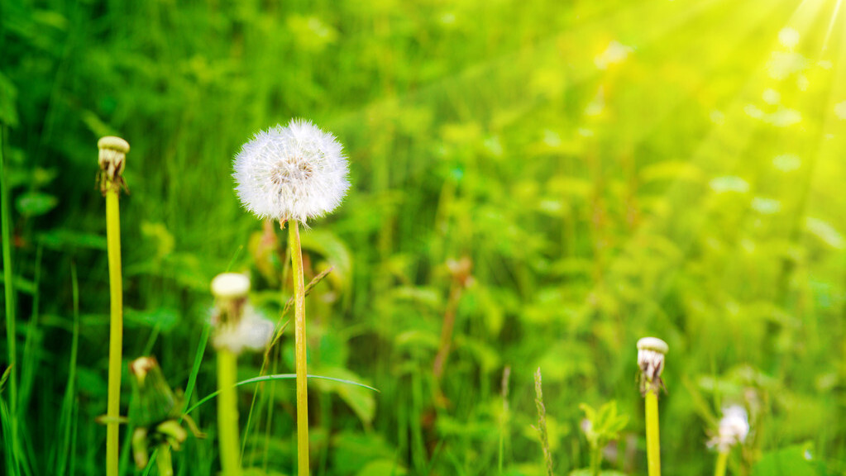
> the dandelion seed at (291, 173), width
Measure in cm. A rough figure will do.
Best guess: 5 centimeters.
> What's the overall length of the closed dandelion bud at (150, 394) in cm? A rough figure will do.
Probably 2 centimeters.
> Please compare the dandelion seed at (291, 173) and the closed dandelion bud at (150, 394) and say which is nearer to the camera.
The closed dandelion bud is closer to the camera.
